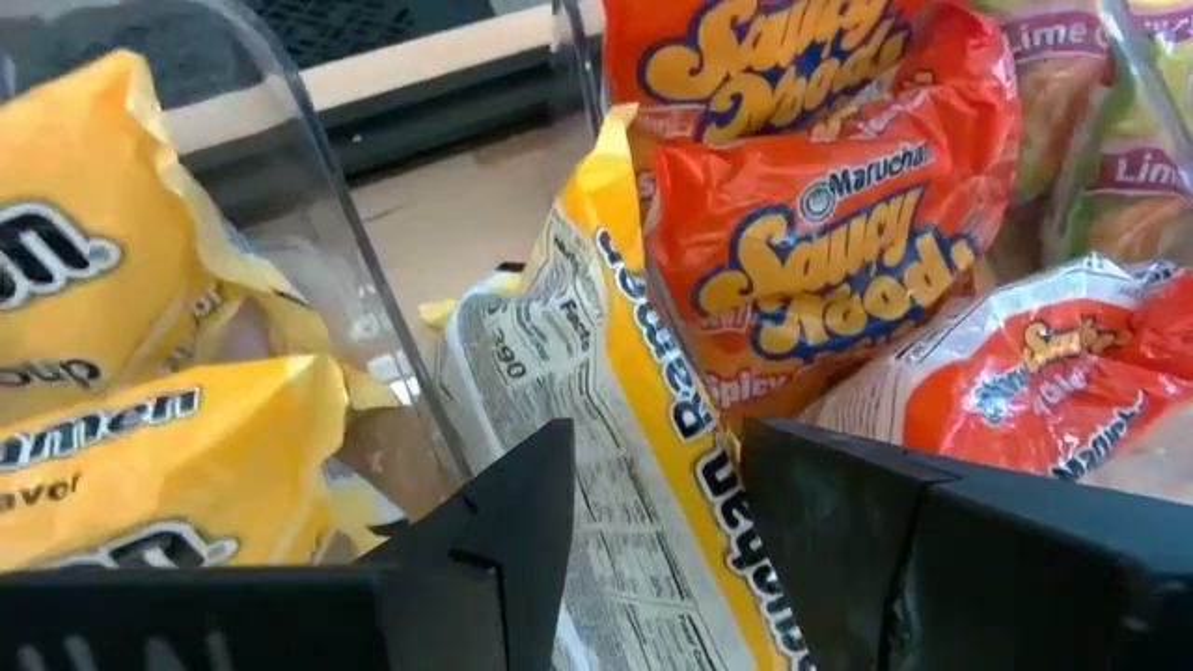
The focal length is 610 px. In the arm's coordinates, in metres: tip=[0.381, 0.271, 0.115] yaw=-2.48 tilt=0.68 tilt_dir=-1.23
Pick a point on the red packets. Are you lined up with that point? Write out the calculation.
Red packets: pixel (841, 280)
Where the gripper would land if lowered vertically: (658, 446)
Offset right in the image ≈ 0.068 m
Offset up in the image ≈ 0.053 m
Image right, in the arm's axes = (cos(yaw), sin(yaw)) = (cos(-2.48), sin(-2.48)) = (-0.789, -0.614)
Image up, in the arm's axes = (-sin(yaw), cos(yaw)) = (0.614, -0.789)
Move = offset right × image right + offset up × image up = 0.068 × (-0.789, -0.614) + 0.053 × (0.614, -0.789) = (-0.021, -0.084) m
New position = tip + move = (0.381, 0.271) + (-0.021, -0.084) = (0.360, 0.187) m
Length of the move = √((-0.021)² + (-0.084)²) = 0.087 m
Lined up (within 0.02 m)? 0.087 ≥ 0.02, so no
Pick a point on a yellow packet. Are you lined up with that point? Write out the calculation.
Yellow packet: pixel (634, 429)
Where the gripper would land if lowered vertically: (658, 446)
Offset right in the image ≈ -0.004 m
Offset up in the image ≈ 0.003 m
Image right, in the arm's axes = (cos(yaw), sin(yaw)) = (cos(-2.48), sin(-2.48)) = (-0.789, -0.614)
Image up, in the arm's axes = (-sin(yaw), cos(yaw)) = (0.614, -0.789)
Move = offset right × image right + offset up × image up = -0.004 × (-0.789, -0.614) + 0.003 × (0.614, -0.789) = (0.005, 0.000) m
New position = tip + move = (0.381, 0.271) + (0.005, 0.000) = (0.386, 0.271) m
Length of the move = √(0.005² + 0.000²) = 0.005 m
Lined up (within 0.02 m)? 0.005 < 0.02, so yes
